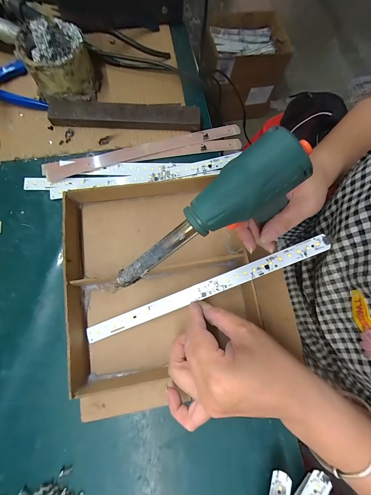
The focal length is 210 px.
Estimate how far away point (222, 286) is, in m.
0.233
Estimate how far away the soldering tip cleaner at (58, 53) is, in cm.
27.5
